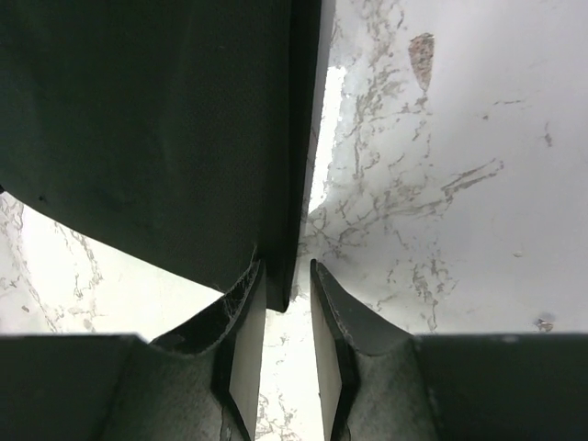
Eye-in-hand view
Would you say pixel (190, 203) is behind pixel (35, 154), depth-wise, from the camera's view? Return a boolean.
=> false
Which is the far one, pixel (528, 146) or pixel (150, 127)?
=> pixel (150, 127)
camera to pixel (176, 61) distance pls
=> about 0.137 m
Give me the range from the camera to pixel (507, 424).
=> about 0.029 m
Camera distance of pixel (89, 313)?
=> about 0.264 m
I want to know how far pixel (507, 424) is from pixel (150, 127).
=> about 0.160 m
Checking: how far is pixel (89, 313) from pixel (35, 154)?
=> about 0.125 m
